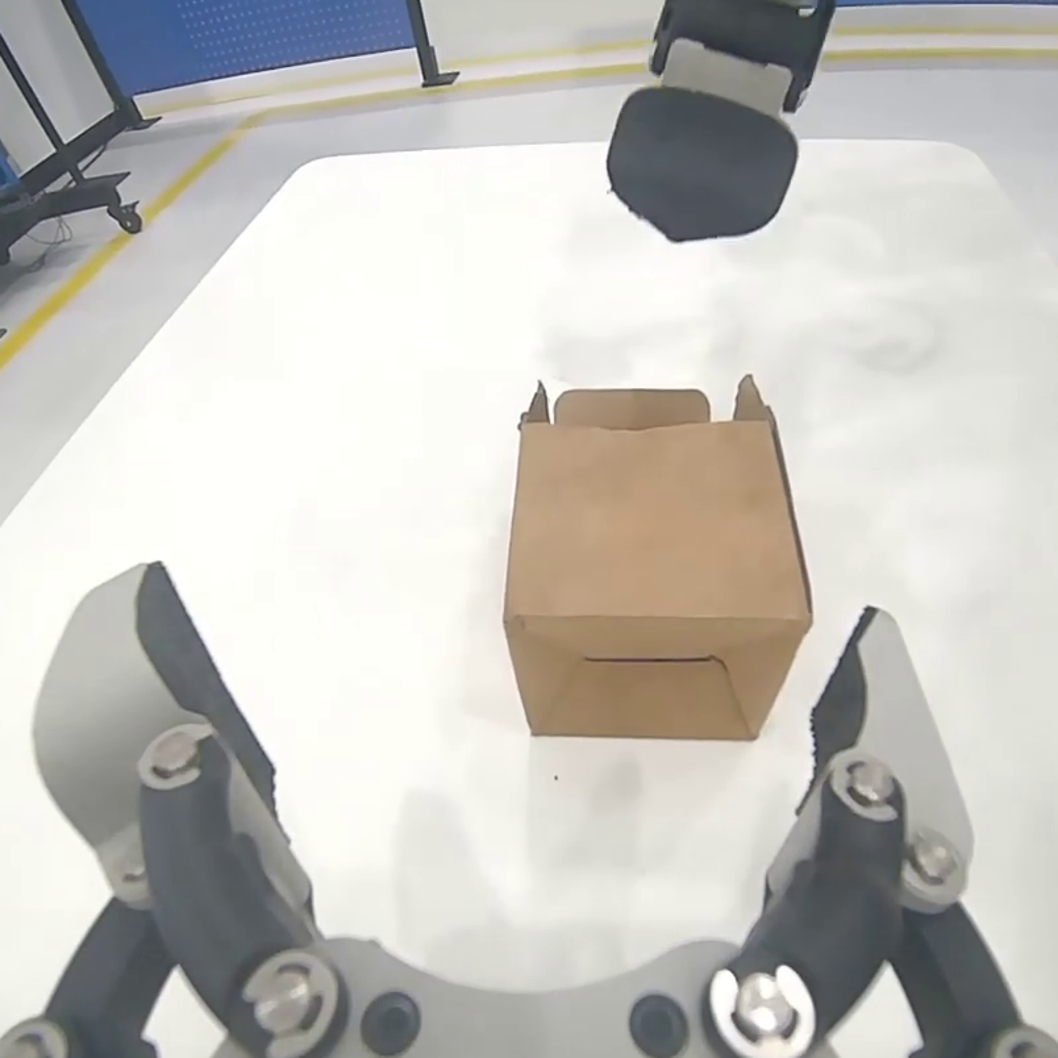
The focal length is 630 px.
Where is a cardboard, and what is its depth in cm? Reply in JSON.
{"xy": [654, 569], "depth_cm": 16.8}
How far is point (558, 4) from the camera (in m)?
2.382
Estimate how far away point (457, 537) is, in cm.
29.2
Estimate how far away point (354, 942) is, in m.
0.061
